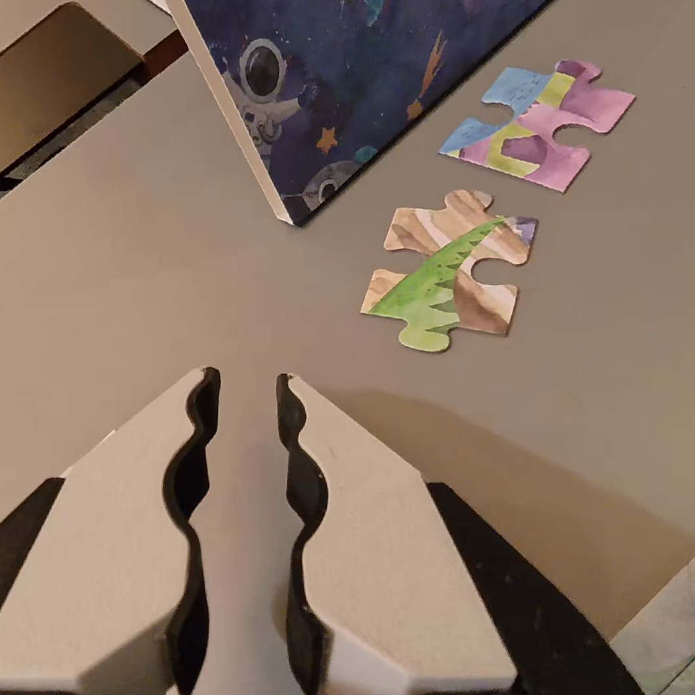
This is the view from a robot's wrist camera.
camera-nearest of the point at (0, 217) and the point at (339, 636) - The point at (339, 636).
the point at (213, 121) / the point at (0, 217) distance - 11.3 centimeters.
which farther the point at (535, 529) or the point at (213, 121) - The point at (213, 121).
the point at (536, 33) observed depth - 24.2 centimeters.
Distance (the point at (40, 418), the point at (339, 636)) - 17.0 centimeters.
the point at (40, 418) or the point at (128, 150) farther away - The point at (128, 150).
